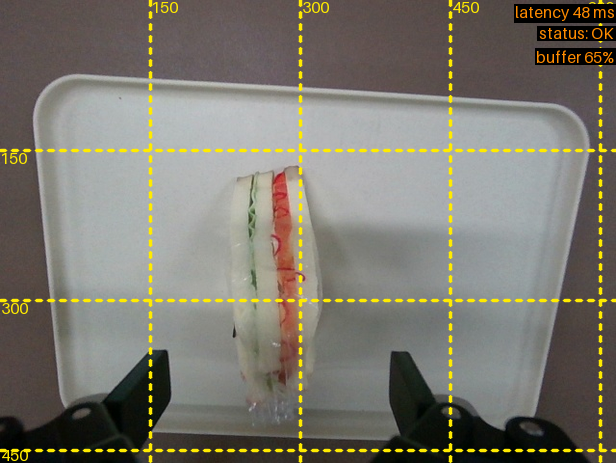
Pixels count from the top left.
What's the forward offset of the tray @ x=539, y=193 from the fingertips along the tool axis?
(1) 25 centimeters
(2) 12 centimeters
(2)

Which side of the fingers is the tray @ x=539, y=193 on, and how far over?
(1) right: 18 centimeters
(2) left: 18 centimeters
(1)

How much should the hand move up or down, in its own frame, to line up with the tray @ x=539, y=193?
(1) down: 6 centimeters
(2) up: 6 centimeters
(2)

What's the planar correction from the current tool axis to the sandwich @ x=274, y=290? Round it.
left: 1 centimeter, up: 1 centimeter

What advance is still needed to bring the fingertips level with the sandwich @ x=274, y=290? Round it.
6 centimeters

